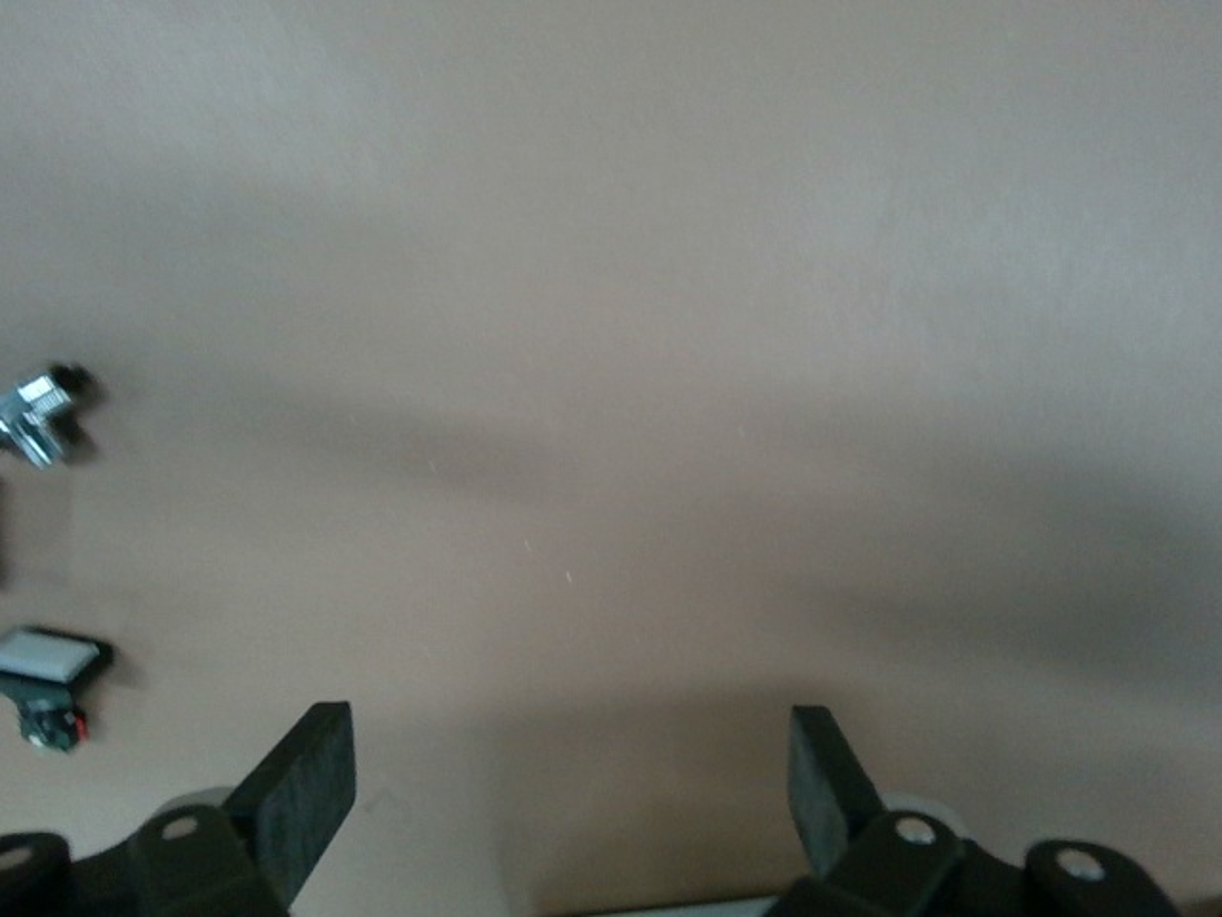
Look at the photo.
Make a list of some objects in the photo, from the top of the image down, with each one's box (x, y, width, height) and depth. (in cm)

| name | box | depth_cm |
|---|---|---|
| silver metal connector | [0, 365, 94, 103] | 33.1 |
| black electronic device | [0, 627, 115, 126] | 35.4 |

